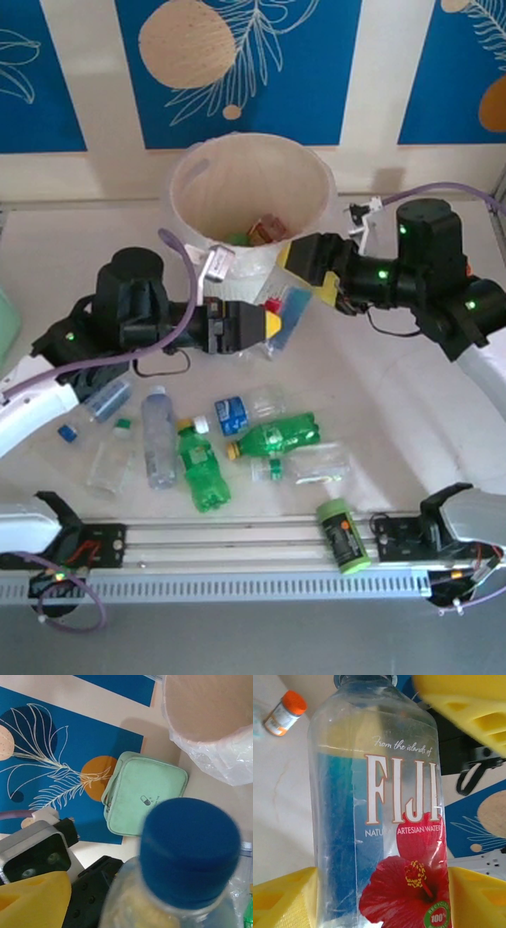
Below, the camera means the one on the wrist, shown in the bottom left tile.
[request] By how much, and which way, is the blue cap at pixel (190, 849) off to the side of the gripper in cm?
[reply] 0.7 cm right
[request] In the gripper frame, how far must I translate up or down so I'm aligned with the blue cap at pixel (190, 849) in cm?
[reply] 3.8 cm up
